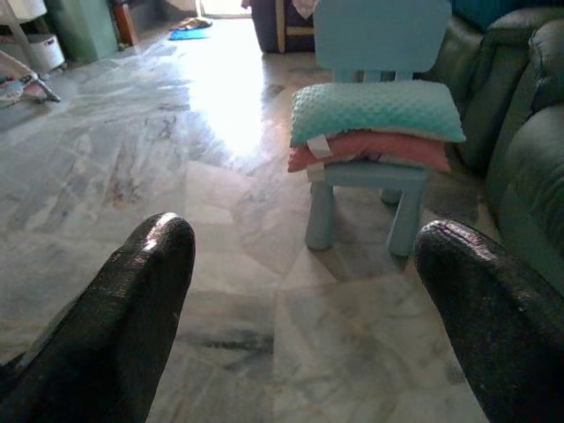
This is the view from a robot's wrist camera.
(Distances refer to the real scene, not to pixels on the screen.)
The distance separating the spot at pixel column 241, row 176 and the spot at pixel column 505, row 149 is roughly 93 cm.
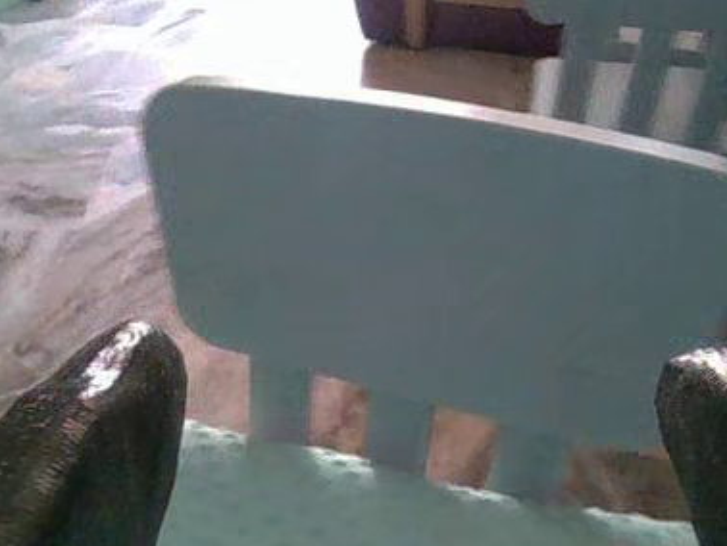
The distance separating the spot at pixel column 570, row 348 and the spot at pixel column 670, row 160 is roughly 12 cm.
